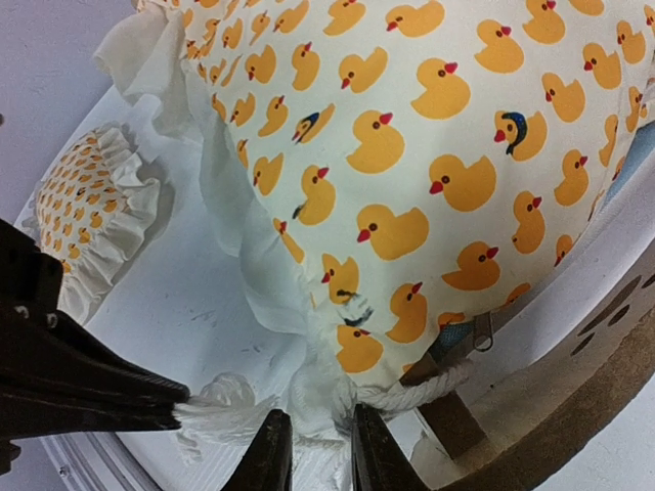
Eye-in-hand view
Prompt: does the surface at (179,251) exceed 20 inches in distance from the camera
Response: no

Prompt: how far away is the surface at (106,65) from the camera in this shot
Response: Roughly 8 inches from the viewpoint.

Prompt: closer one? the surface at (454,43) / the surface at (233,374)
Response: It looks like the surface at (454,43) is nearer.

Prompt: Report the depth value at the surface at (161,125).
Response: About 9 inches.

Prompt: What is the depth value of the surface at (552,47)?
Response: Roughly 3 inches from the viewpoint.

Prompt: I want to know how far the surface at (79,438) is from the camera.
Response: Maybe 10 inches.

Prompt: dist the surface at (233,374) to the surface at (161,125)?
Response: Best guess: 7 inches.

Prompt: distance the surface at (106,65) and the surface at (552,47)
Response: approx 10 inches

